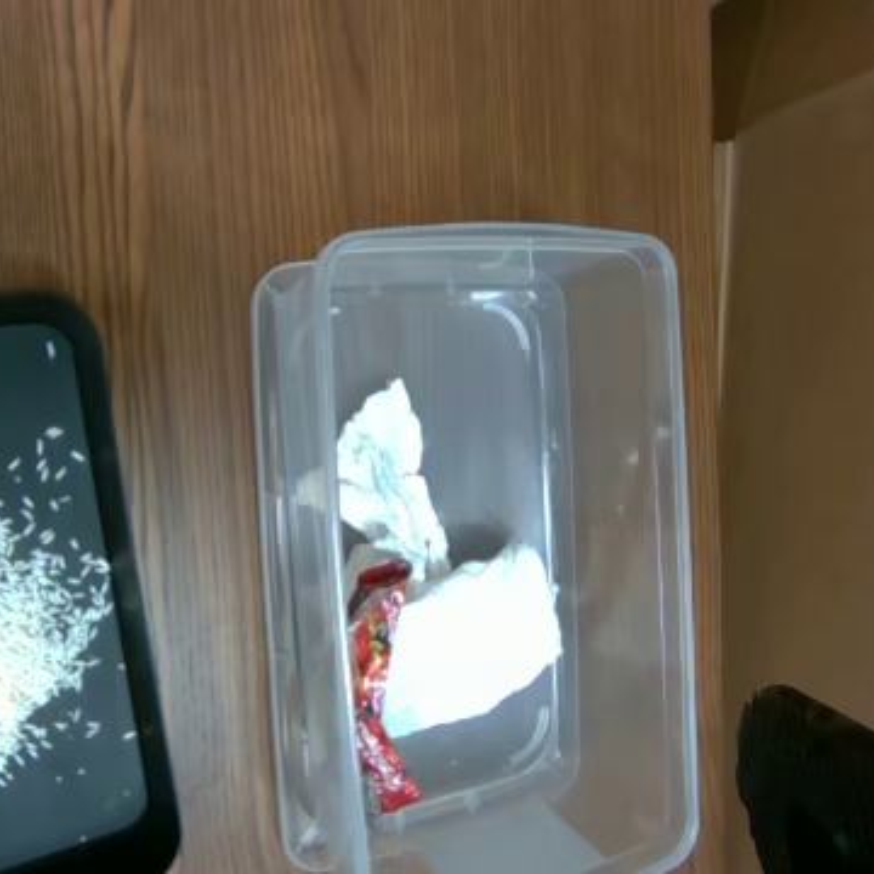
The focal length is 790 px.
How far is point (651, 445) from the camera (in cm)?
40.2
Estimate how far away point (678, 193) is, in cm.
52.3
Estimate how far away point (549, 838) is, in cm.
42.7
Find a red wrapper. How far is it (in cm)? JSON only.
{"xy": [384, 581], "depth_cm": 37.9}
